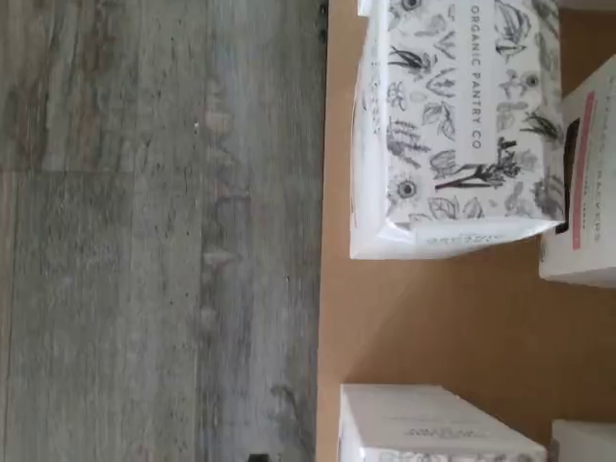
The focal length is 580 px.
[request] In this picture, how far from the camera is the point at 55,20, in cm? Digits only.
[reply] 47.2
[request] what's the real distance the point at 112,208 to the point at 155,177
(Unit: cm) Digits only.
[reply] 4.1
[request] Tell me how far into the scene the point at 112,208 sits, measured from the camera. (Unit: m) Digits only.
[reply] 0.457
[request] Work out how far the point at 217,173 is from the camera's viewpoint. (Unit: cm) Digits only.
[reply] 46.4
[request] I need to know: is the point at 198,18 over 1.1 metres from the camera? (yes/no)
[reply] No.
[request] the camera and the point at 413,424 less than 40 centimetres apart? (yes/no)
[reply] Yes.
